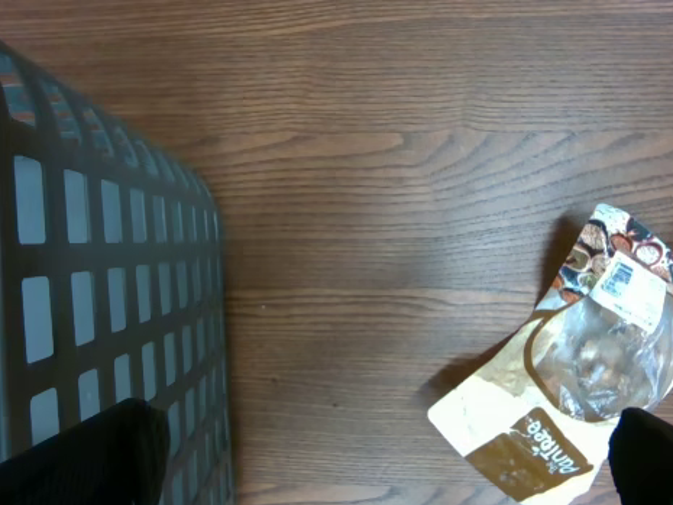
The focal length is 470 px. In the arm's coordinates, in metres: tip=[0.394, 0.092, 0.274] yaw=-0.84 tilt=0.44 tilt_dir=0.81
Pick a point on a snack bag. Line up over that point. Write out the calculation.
Snack bag: pixel (602, 352)
Going straight down, the gripper lands at: (393, 297)
Error right in the image ≈ 0.153 m
Error up in the image ≈ -0.036 m
Image right, in the arm's axes = (cos(yaw), sin(yaw)) = (cos(-0.84), sin(-0.84)) = (0.667, -0.745)
Image up, in the arm's axes = (-sin(yaw), cos(yaw)) = (0.745, 0.667)
Move = error right · image right + error up · image up = 0.153 · (0.667, -0.745) + (-0.036) · (0.745, 0.667) = (0.075, -0.138) m
Goal = tip + move = (0.394, 0.092) + (0.075, -0.138) = (0.469, -0.046) m
Distance to move = √(0.075² + (-0.138)²) = 0.157 m
Lined up to begin with (within 0.02 m)? 0.157 ≥ 0.02, so no
